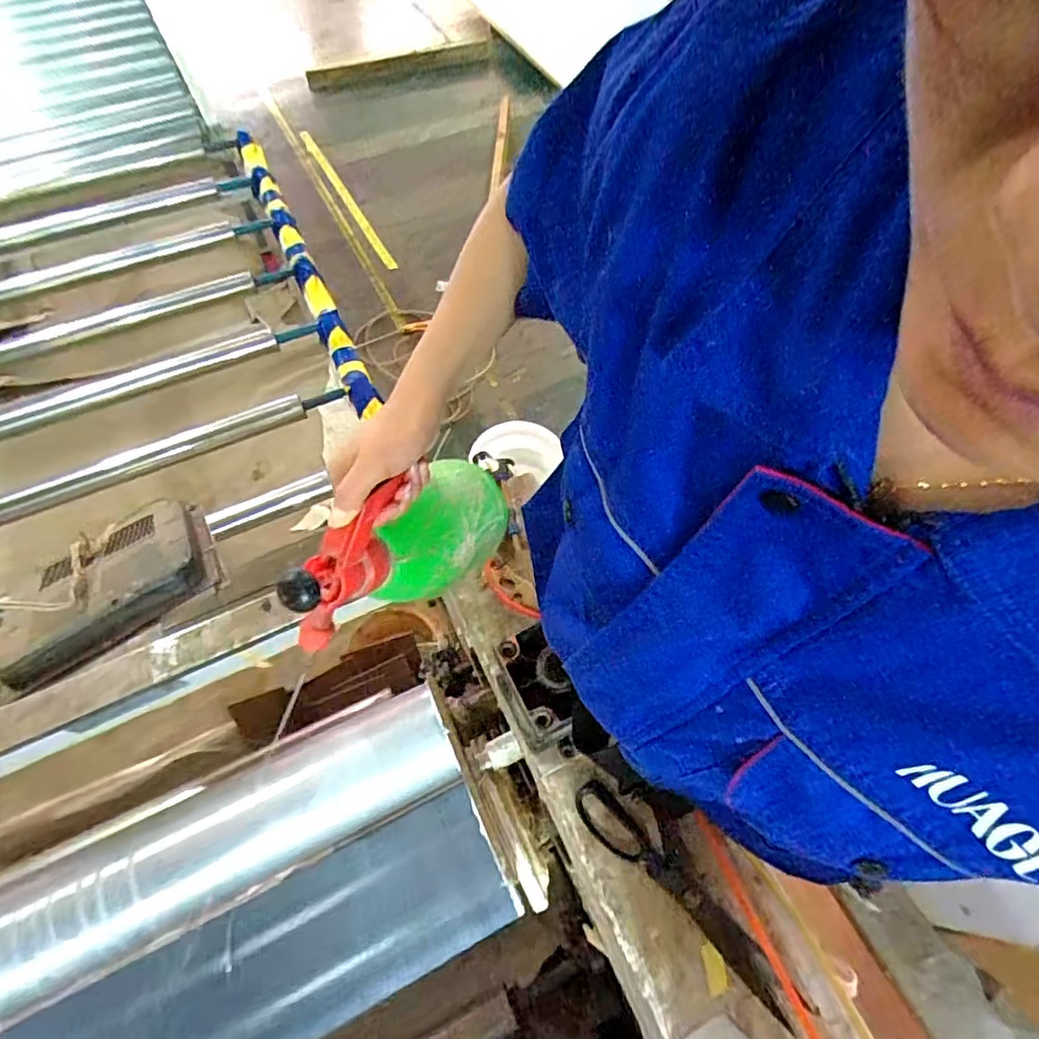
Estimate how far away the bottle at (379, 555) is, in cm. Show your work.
Endpoints: (279, 599), (505, 496)
Real size ~ 22.3 cm
Size in pixels = sqrt((505 - 279)**2 + (599 - 496)**2) = 248 px
Focal length ~ 570 px
Distance = focal length * real size / size in pixels = 570 * 22.3 / 248 = 51.3 cm
